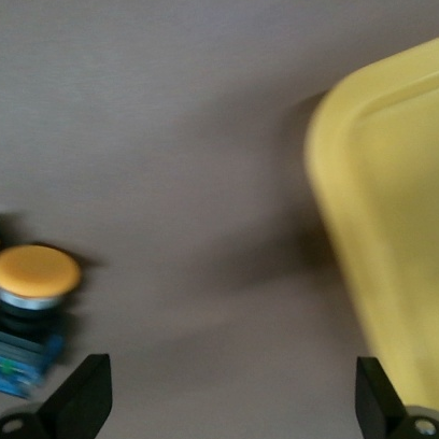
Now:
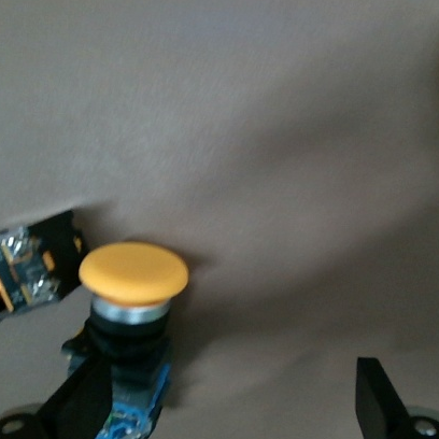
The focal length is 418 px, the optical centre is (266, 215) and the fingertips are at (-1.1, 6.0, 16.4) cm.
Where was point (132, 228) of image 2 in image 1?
[41, 233]
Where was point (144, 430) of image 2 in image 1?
[37, 382]
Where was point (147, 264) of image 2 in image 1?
[45, 268]
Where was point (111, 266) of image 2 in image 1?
[15, 268]
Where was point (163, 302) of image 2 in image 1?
[55, 297]
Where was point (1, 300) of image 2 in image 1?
out of view
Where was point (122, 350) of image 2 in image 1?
[22, 326]
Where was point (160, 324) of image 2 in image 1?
[53, 310]
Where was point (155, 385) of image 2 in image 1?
[48, 351]
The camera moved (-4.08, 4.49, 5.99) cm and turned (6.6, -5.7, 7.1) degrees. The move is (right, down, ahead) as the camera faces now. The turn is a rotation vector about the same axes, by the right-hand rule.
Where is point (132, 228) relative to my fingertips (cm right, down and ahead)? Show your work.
Same point in image 1: (41, 233)
Lens distortion: small
With the camera's turn undone = (41, 233) rotated by (-6.6, 5.7, -7.1) degrees = (96, 304)
Shift in y = 304 - 228 = 76 px
Pixels from centre = 304 - 215 = 89 px
Depth = (focal length · move down - pixels from centre · move ahead) / shift = (418 · 4.49 - 89 · 5.99) / 76 = (1876.82 - 533.11) / 76 = 1343.71 / 76 = 17.7 cm
Right of the camera = (x - centre x) · depth / focal length = (132 - 266) · 17.7 / 418 = -5.7 cm
Down from the camera = (y - centre y) · depth / focal length = (228 - 215) · 17.7 / 418 = 0.6 cm
From the fingertips = (right, down, depth) - fingertips = (-5.7, 0.6, 17.7) - (-1.1, 6.0, 16.4) = (-4.6, -5.4, 1.3) cm
Between the fingers? no
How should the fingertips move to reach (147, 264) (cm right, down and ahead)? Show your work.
Same point in image 1: (45, 268)
Lens distortion: small
With the camera's turn undone = (45, 268) rotated by (-6.6, 5.7, -7.1) degrees = (102, 338)
Shift in y = 338 - 264 = 74 px
Pixels from centre = 338 - 215 = 123 px
Depth = (focal length · move down - pixels from centre · move ahead) / shift = (418 · 4.49 - 123 · 5.99) / 74 = (1876.82 - 736.77) / 74 = 1140.05 / 74 = 15.4 cm
Right of the camera = (x - centre x) · depth / focal length = (147 - 266) · 15.4 / 418 = -4.4 cm
Down from the camera = (y - centre y) · depth / focal length = (264 - 215) · 15.4 / 418 = 1.8 cm
From the fingertips = (right, down, depth) - fingertips = (-4.4, 1.8, 15.4) - (-1.1, 6.0, 16.4) = (-3.3, -4.2, -1.0) cm
Between the fingers? no
